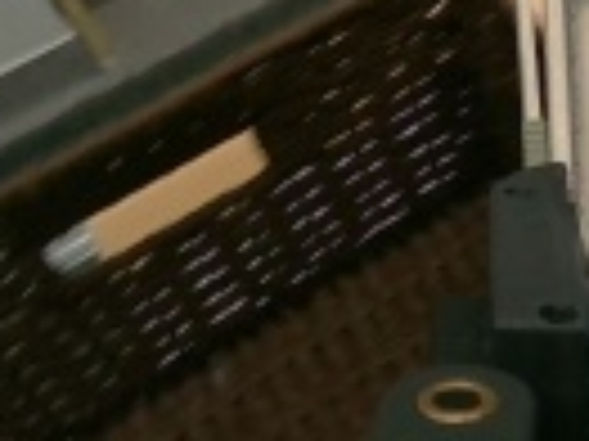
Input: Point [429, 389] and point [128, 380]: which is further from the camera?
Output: point [128, 380]
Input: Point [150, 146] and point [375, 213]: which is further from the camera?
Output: point [375, 213]
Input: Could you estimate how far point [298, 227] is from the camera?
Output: 0.392 metres
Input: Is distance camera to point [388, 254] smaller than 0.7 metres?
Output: yes
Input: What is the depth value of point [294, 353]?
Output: 0.396 metres
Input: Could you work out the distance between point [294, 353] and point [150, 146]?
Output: 0.106 metres
